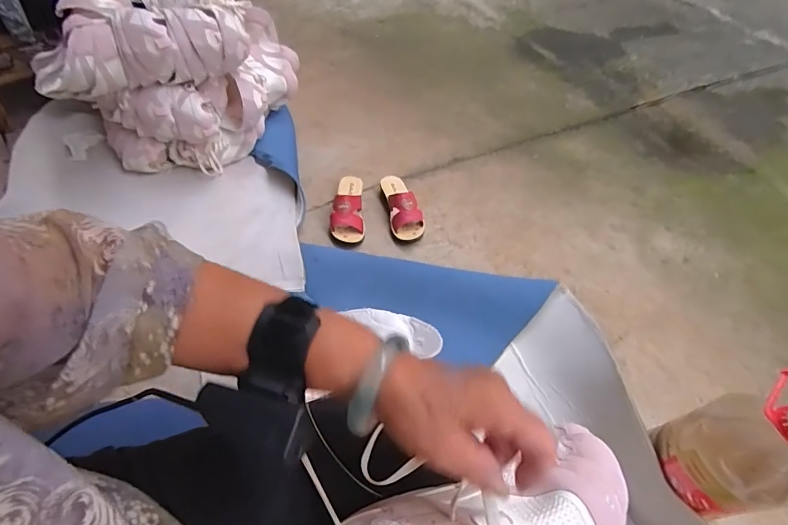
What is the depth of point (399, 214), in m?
1.061
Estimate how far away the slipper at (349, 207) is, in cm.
109.2
